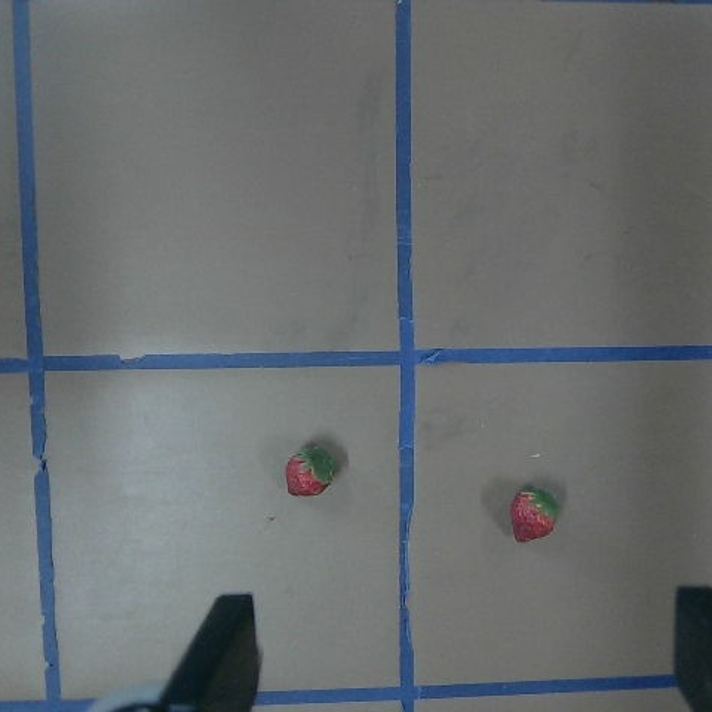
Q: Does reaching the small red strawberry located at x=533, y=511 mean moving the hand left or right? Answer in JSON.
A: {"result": "right"}
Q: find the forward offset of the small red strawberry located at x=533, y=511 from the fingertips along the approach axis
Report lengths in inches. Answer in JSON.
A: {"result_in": 11.3}
